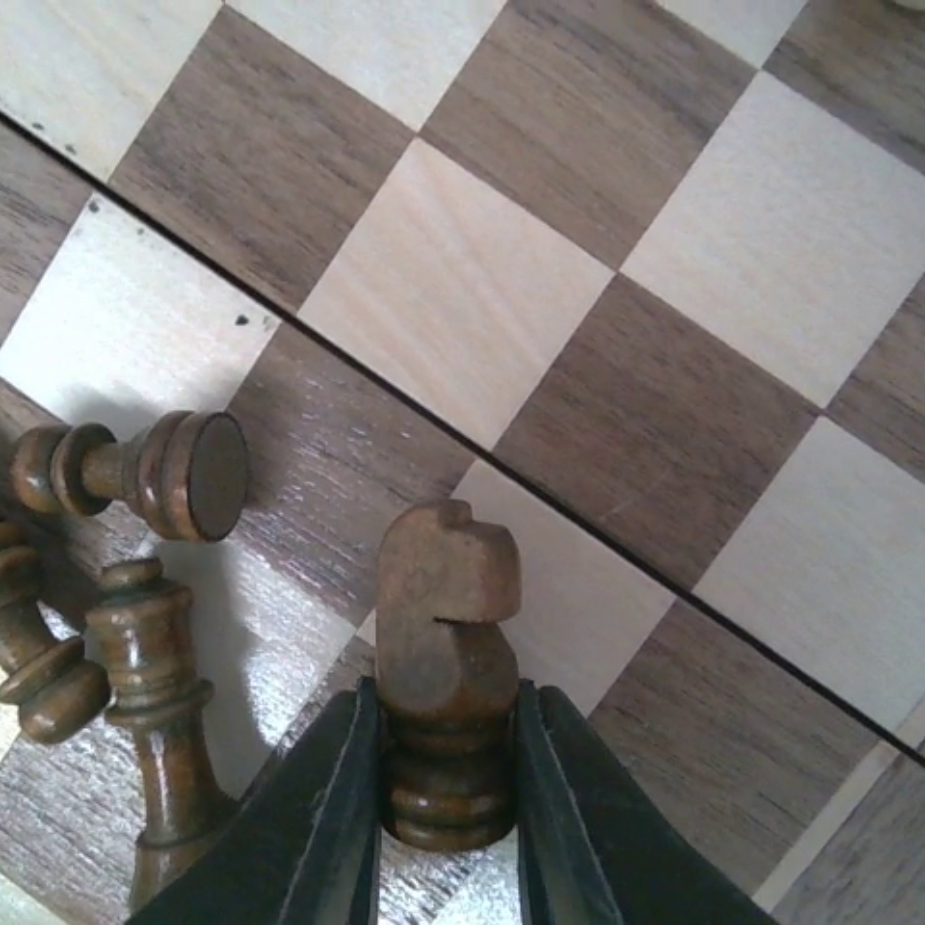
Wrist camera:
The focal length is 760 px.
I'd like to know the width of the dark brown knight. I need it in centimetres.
1.7

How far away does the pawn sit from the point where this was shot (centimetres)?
8.6

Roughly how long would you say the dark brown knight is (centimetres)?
4.0

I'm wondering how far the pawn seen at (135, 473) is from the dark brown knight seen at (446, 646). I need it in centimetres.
4.0

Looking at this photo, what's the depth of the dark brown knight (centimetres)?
8.5

